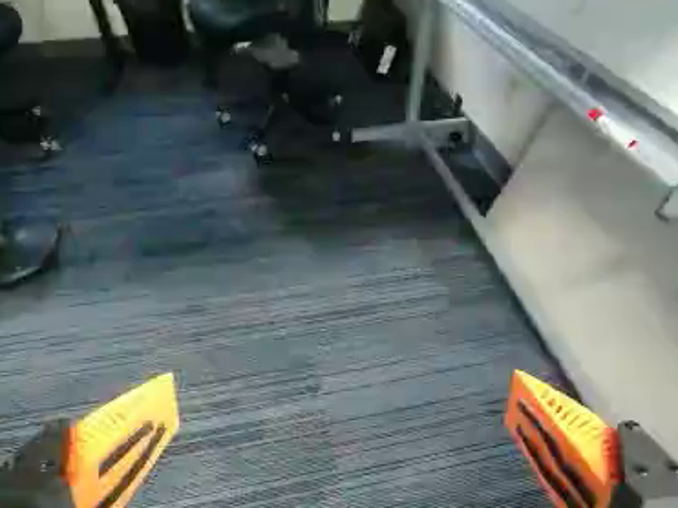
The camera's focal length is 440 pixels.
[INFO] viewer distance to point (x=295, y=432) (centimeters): 106
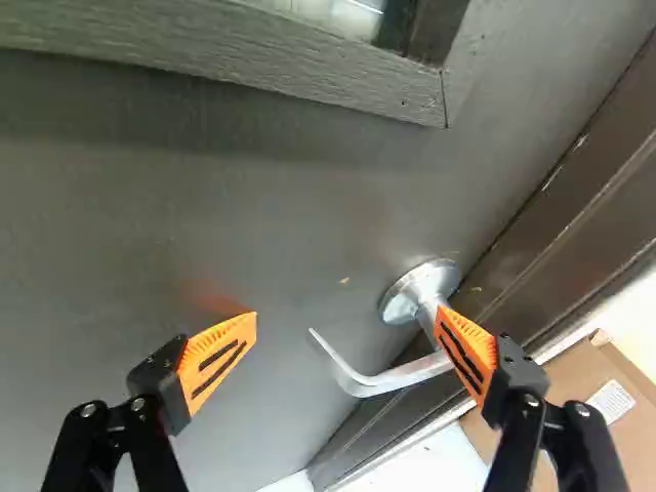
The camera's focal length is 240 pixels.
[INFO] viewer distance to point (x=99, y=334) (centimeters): 14
